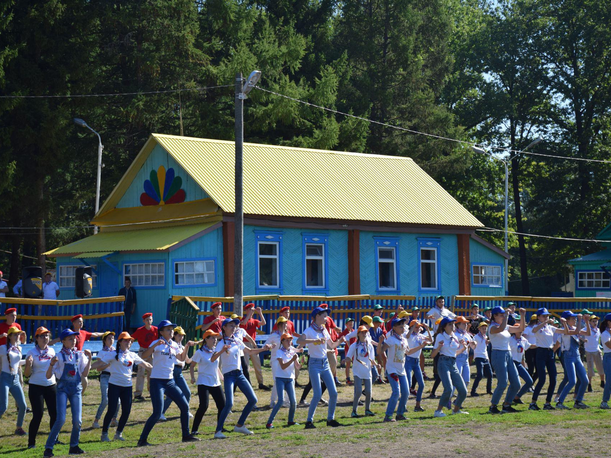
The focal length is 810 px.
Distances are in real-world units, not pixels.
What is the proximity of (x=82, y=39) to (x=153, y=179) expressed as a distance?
1068 centimetres

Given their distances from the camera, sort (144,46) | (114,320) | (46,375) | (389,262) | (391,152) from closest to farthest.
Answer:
(46,375)
(114,320)
(389,262)
(144,46)
(391,152)

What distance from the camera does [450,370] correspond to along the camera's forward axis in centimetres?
1458

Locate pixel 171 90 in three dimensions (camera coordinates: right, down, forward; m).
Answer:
(-6.17, -6.39, 37.26)

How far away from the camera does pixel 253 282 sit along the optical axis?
25.7 metres

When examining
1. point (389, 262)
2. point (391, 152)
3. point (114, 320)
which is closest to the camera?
point (114, 320)

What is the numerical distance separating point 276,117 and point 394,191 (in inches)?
389

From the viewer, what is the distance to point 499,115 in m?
50.5

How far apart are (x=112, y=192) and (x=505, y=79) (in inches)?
1248

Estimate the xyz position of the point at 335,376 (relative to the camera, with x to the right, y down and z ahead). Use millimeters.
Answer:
(674, 3271, 17897)

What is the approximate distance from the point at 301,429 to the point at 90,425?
12.2 feet

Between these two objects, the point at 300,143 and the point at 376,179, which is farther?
the point at 300,143

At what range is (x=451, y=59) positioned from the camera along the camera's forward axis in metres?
50.9

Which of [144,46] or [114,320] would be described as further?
[144,46]

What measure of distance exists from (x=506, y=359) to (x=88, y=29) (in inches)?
1057

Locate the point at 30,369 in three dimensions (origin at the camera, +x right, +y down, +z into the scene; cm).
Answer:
(-402, 205, 1178)

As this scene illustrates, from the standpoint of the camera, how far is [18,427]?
43.8 ft

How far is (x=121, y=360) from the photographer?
12072 mm

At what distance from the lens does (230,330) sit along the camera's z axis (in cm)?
1302

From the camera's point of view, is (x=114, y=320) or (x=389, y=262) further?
(x=389, y=262)

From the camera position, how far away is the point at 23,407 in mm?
13283

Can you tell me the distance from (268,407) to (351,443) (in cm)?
393

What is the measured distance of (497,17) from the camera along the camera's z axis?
176ft
